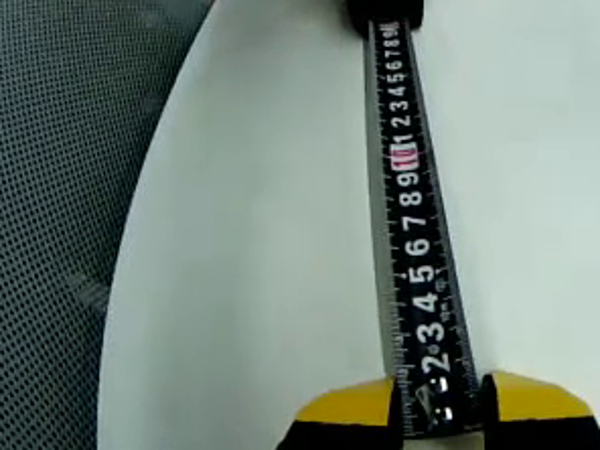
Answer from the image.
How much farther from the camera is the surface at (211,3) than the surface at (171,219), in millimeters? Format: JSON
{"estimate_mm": 134}
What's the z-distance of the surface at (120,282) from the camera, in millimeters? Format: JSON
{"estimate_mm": 197}
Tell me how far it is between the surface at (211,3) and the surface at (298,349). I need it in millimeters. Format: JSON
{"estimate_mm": 311}
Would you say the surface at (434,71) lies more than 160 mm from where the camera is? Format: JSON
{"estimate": true}
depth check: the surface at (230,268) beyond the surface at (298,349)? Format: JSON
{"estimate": true}
